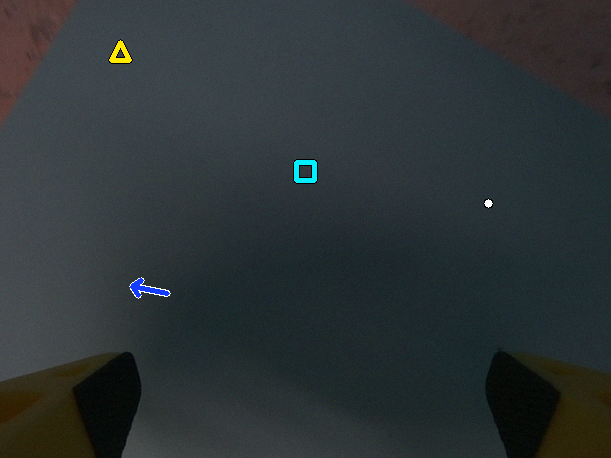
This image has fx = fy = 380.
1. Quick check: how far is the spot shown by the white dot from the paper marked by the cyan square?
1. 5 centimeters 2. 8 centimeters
1
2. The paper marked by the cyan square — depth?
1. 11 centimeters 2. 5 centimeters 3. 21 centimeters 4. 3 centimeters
1
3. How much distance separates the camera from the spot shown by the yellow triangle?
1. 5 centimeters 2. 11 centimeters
2
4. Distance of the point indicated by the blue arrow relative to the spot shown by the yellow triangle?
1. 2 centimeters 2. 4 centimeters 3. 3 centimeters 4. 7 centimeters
4
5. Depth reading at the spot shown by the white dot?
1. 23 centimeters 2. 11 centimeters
2
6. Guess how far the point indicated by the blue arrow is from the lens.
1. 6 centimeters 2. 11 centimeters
2
